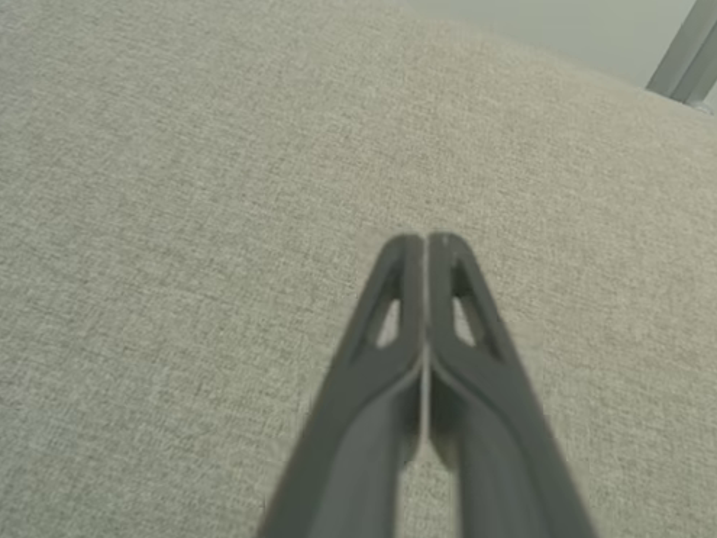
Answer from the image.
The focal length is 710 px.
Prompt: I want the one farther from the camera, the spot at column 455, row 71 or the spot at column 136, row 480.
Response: spot at column 455, row 71

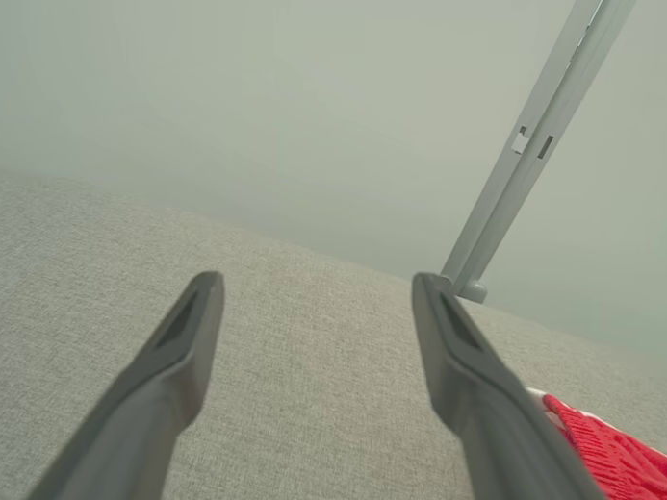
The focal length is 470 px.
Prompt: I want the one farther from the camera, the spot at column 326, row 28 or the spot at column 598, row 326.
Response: spot at column 598, row 326

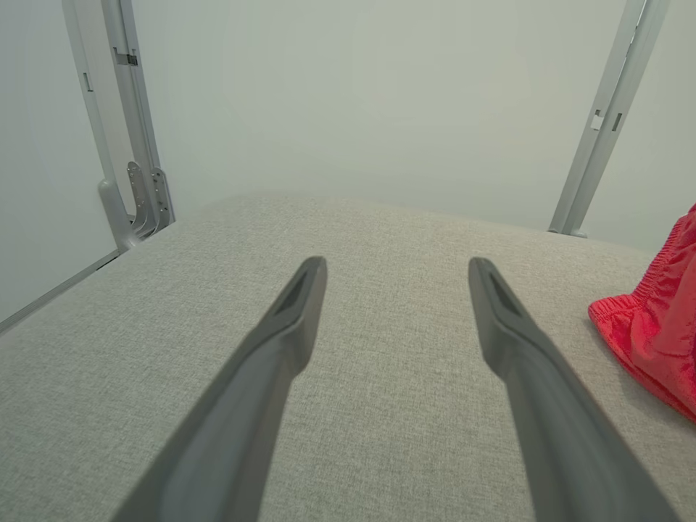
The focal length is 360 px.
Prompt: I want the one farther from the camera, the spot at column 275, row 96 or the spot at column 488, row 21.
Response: spot at column 275, row 96

